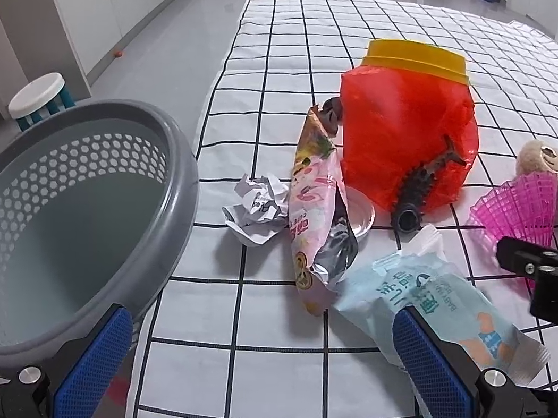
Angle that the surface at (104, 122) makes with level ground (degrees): 82°
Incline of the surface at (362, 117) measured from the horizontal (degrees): 54°
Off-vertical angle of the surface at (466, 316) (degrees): 67°
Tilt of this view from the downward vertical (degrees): 38°
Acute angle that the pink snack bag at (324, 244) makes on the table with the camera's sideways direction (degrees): 86°
